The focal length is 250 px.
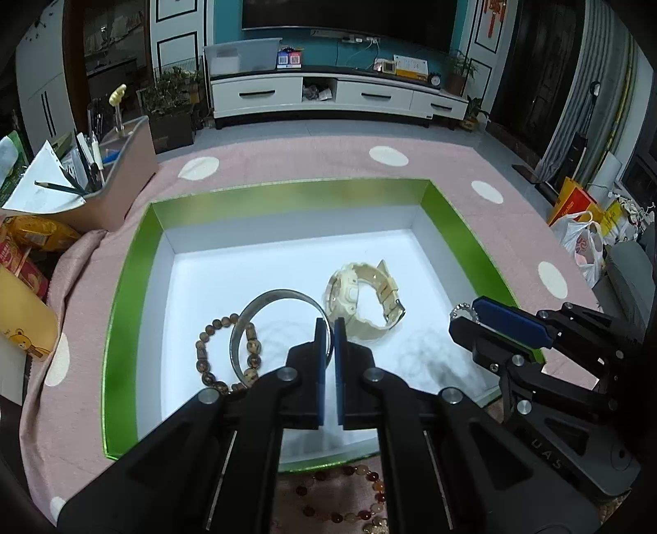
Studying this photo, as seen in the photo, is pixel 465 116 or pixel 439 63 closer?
pixel 439 63

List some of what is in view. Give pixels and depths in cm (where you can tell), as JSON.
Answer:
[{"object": "green box", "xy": [127, 296], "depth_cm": 13.6}, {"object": "watch", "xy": [361, 296]}, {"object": "silver bangle", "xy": [263, 304]}]

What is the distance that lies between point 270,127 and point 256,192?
5.151 feet

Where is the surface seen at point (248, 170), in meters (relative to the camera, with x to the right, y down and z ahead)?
(-0.120, -0.134, 0.348)

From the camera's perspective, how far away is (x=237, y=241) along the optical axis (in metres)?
0.24

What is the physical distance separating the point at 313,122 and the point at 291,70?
42.4 centimetres

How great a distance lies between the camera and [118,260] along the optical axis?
0.22m

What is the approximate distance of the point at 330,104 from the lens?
1.53 m

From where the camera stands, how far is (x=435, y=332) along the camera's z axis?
0.678ft

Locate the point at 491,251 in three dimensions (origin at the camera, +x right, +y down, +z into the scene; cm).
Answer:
(21.6, -1.2, 28.4)

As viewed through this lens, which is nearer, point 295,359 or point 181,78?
point 295,359

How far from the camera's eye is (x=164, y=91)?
1.15 metres

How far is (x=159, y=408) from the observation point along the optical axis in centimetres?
13.7

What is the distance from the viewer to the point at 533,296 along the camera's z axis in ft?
0.79

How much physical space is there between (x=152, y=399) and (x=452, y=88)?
256.8 cm

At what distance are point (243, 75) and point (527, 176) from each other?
2.29 m

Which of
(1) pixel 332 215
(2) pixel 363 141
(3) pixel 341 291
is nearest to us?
(3) pixel 341 291

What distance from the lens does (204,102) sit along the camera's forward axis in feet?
4.54
